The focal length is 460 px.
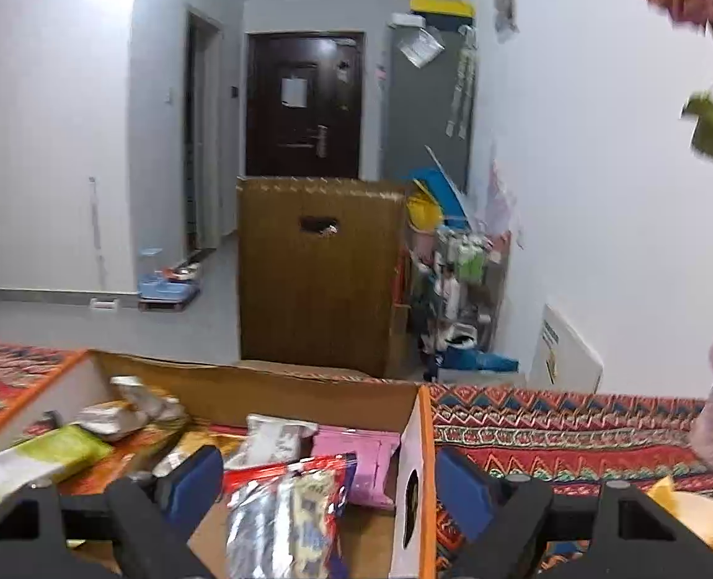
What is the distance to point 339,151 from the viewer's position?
4393mm

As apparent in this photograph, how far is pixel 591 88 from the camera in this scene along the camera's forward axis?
102.4cm

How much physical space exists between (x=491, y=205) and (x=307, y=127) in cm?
274.0

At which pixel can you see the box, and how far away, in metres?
(268, 388), 0.382 metres

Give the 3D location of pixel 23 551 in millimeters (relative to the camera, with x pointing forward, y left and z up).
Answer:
(48, 51, -38)

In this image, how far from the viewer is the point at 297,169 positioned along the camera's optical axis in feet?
14.60

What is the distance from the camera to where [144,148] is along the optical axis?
2525mm

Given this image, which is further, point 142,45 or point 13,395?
point 142,45

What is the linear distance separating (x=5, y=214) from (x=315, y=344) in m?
2.71

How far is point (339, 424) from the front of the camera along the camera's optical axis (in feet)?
1.26

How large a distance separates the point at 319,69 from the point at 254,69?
0.64 metres

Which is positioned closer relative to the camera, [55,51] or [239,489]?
[239,489]

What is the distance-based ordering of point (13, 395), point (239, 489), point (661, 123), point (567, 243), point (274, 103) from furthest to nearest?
point (274, 103), point (567, 243), point (661, 123), point (13, 395), point (239, 489)

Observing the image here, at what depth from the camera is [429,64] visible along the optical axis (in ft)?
8.32

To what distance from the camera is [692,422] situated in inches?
17.38

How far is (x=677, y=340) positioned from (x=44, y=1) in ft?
11.23

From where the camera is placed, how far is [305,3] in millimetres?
3878

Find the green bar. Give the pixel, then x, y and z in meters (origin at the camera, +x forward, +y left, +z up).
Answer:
(26, 466), at (0.249, 0.236, -0.119)

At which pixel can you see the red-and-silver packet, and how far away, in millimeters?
(289, 522), 248 millimeters

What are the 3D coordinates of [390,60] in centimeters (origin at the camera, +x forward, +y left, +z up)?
(255.4, -21.6, 139.6)
